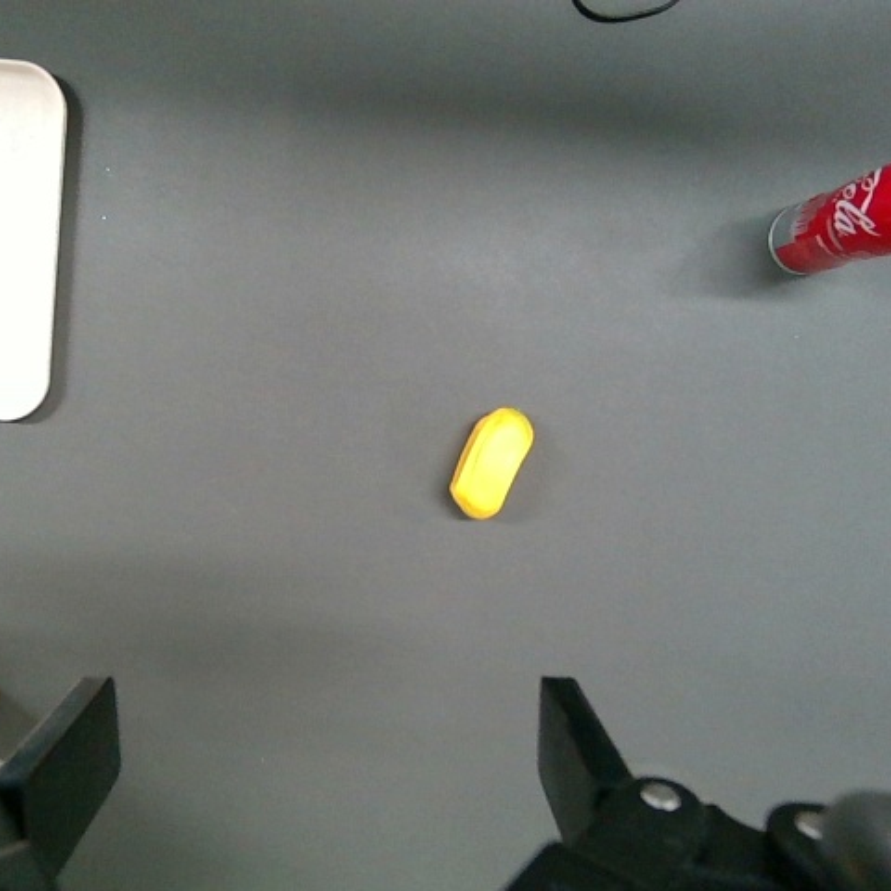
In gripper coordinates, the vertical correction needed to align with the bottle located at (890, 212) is 0.152 m up.
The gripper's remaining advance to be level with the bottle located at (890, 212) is 0.266 m.
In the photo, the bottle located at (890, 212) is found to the right of the gripper.
